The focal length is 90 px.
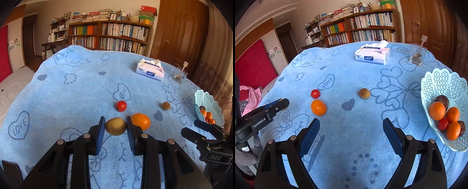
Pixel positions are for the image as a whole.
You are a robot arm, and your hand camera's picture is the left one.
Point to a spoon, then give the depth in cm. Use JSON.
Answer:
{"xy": [185, 64], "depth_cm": 38.5}

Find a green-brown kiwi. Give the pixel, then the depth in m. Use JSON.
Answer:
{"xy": [116, 126], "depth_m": 0.106}

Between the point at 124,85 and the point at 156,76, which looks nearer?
the point at 124,85

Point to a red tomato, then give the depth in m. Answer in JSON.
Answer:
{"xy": [121, 106], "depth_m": 0.211}

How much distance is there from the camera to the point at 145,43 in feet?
3.361

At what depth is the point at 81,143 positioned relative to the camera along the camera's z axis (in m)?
0.063

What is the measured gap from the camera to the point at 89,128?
0.175 m

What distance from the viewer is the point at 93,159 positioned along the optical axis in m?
0.127

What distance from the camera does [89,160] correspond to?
12.5 cm

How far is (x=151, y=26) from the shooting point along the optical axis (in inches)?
32.40

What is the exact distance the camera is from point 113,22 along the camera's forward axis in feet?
3.363

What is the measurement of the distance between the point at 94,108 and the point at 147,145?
0.171 meters

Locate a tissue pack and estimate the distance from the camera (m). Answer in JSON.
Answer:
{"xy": [149, 69], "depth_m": 0.352}

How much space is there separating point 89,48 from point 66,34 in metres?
1.094

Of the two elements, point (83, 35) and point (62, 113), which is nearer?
point (62, 113)

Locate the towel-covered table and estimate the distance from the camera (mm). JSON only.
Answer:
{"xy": [65, 94], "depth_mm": 228}

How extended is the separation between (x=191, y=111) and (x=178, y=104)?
2.70 inches

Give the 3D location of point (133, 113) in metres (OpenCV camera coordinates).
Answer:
(0.045, 0.044, 0.223)

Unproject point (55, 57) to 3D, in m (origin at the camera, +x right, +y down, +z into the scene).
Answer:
(-0.243, -0.154, 0.279)

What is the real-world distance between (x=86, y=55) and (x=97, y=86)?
0.269 m

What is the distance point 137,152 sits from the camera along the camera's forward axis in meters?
0.062

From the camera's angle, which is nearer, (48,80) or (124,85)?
(48,80)

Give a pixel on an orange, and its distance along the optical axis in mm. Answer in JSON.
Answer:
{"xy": [141, 121], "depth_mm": 175}
